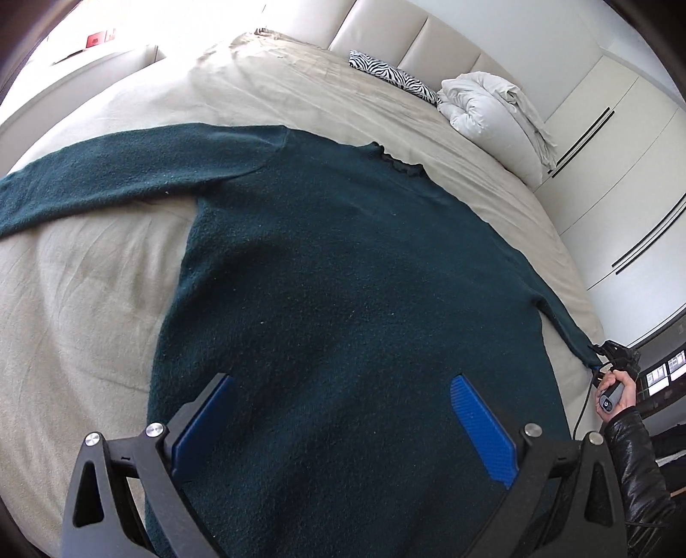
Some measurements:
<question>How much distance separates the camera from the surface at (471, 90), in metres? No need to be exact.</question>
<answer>Its depth is about 0.87 m.</answer>
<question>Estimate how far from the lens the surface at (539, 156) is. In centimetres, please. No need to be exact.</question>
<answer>I'd say 94 cm.</answer>
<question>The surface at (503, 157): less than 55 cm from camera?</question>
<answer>Nope.</answer>
